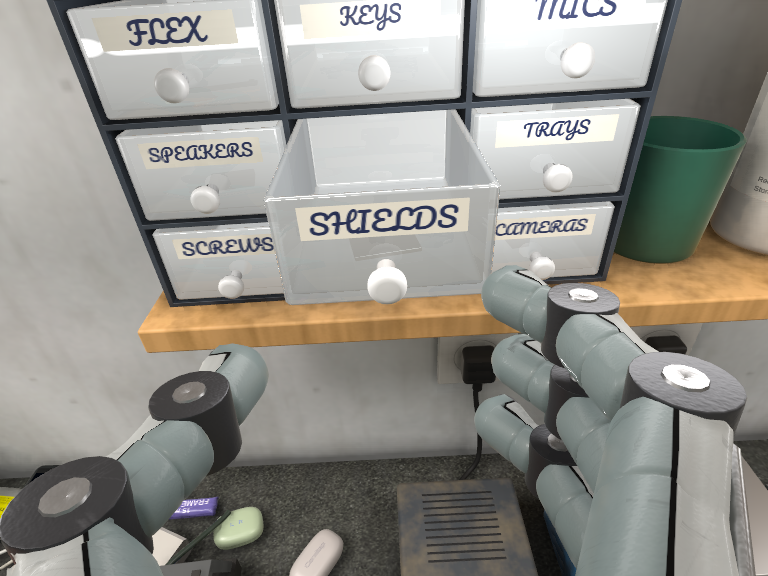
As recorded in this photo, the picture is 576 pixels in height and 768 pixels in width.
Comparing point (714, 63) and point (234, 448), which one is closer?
point (234, 448)

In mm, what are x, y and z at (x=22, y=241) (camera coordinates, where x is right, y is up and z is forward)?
(-329, 42, 422)

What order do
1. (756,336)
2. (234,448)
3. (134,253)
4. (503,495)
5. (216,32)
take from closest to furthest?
(234,448), (216,32), (134,253), (503,495), (756,336)

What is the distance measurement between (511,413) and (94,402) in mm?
577

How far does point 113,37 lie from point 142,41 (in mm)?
12

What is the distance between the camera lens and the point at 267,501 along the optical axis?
56.8 centimetres

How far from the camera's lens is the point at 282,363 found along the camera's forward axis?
0.517 m

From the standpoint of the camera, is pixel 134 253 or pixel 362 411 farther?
pixel 362 411

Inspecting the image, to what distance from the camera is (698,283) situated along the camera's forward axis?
0.279m

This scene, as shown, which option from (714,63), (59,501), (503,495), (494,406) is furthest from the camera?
(503,495)

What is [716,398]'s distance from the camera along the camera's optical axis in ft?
0.207

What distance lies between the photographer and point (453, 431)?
1.946ft

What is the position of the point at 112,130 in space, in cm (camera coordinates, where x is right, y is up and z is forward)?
(-13.2, 7.6, 22.5)

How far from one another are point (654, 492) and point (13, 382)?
659 millimetres

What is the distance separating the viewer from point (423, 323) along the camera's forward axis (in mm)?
271

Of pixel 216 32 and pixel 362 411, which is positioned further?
pixel 362 411

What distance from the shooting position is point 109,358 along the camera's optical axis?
0.507 m

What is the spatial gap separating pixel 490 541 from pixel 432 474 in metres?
0.164

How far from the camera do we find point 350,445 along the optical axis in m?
0.605

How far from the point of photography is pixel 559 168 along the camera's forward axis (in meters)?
0.228

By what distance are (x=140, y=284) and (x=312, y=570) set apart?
0.338 meters

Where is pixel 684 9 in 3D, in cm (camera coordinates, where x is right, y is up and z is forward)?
(21.2, 19.7, 32.7)

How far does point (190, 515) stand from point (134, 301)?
27.1cm
